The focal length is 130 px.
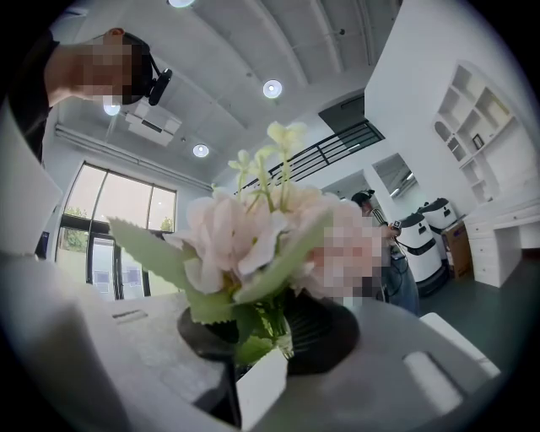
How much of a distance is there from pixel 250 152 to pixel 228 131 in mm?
1353

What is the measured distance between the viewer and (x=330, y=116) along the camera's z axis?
149.77 inches

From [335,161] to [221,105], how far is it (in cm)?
423.5

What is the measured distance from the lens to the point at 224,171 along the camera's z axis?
506.0 cm

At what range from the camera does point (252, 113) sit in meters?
4.12

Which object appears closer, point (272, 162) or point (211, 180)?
point (272, 162)

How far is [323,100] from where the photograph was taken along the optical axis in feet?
10.60

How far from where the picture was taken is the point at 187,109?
312.5 cm

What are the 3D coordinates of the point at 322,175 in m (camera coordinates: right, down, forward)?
(1.273, -0.969, 2.908)

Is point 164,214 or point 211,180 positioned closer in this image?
point 164,214

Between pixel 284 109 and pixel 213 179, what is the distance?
4.10 meters

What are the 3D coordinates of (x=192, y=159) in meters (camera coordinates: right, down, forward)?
(-3.524, -2.535, 5.005)

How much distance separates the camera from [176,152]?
172.58 inches

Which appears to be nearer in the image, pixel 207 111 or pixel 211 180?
pixel 207 111

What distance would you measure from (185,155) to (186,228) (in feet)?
10.52

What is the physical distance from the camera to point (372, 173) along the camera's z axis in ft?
7.54

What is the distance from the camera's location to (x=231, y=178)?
15.654ft

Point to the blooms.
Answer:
[252,233]
